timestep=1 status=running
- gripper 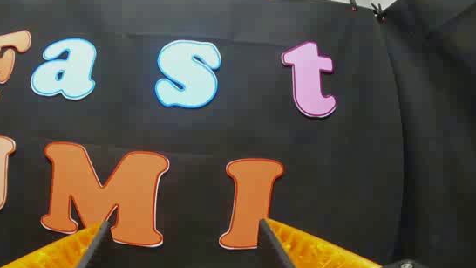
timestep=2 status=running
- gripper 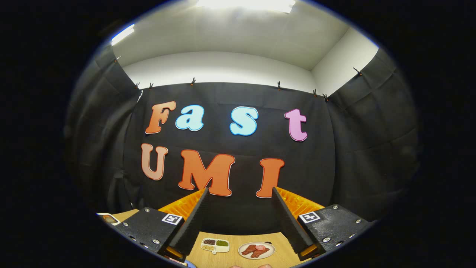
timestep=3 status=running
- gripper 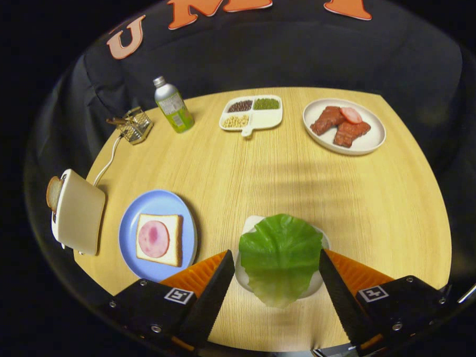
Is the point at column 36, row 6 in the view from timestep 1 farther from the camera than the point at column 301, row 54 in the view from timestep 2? No.
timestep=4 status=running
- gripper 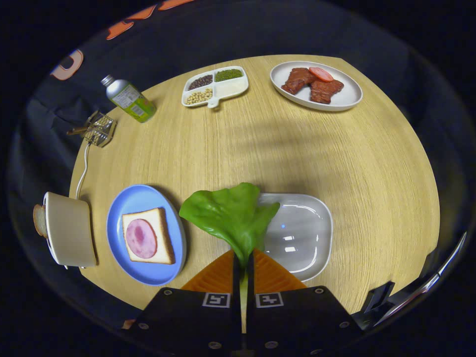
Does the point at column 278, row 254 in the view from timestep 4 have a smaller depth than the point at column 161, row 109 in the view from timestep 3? Yes.
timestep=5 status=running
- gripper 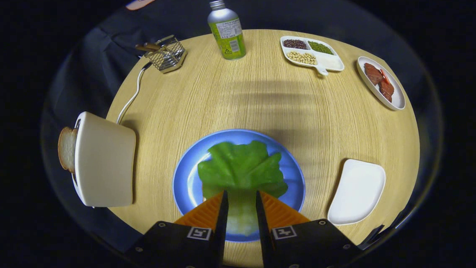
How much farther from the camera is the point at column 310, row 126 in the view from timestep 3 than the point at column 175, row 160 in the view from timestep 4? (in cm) 5.7
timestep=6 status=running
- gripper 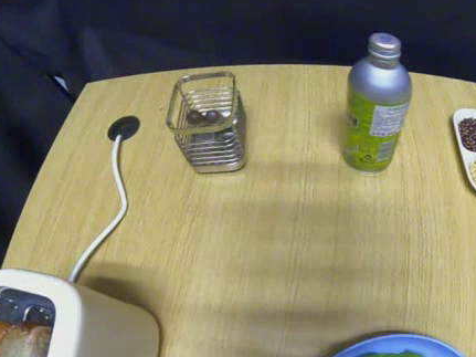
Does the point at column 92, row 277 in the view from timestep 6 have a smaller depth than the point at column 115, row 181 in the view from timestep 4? No.
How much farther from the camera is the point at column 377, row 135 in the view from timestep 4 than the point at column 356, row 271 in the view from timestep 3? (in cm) 12.9
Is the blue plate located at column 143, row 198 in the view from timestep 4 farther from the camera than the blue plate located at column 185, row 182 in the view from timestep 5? Yes.
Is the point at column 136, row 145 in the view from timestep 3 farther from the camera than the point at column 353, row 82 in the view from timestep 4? Yes.
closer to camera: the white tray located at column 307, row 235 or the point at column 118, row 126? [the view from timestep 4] white tray located at column 307, row 235
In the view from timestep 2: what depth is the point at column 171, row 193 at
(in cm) 68.5
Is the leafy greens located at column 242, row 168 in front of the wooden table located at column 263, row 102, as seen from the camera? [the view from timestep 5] Yes.
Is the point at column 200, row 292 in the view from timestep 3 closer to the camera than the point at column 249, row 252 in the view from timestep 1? Yes.
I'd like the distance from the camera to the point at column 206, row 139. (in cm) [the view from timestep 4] 28.7
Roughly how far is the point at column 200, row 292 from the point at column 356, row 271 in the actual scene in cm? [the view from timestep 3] 10.5
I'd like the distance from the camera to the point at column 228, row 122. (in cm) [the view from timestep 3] 42.4
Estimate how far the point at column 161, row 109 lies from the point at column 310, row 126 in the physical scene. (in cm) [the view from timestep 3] 37.2
